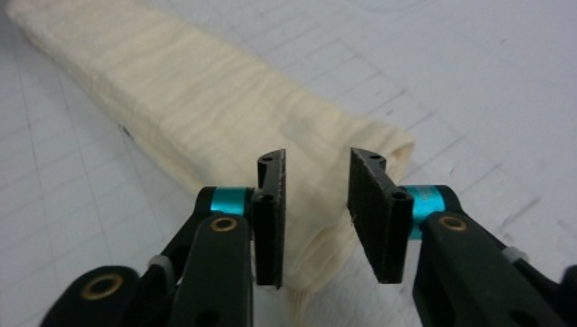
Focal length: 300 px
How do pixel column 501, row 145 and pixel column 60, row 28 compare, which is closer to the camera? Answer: pixel column 501, row 145
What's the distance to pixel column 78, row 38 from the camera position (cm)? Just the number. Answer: 19.4
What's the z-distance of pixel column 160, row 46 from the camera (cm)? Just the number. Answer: 17.5
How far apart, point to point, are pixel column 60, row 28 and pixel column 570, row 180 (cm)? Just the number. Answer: 30.1
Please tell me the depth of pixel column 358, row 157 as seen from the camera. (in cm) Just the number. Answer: 9.2
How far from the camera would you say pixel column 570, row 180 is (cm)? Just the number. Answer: 13.0
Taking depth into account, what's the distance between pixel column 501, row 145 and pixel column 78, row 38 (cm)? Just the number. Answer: 25.3
